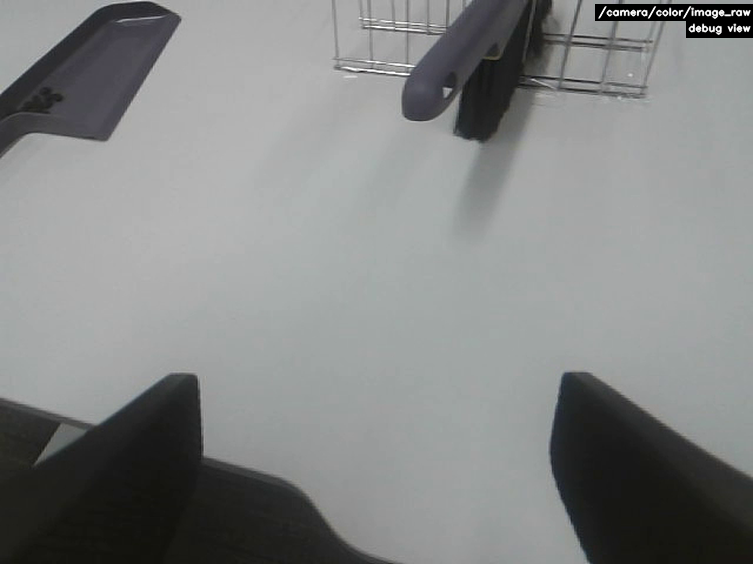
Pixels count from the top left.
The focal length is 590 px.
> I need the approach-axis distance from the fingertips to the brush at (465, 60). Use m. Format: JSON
{"value_m": 0.285}
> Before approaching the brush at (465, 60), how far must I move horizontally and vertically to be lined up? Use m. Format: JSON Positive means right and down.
{"right_m": 0.061, "down_m": -0.058}
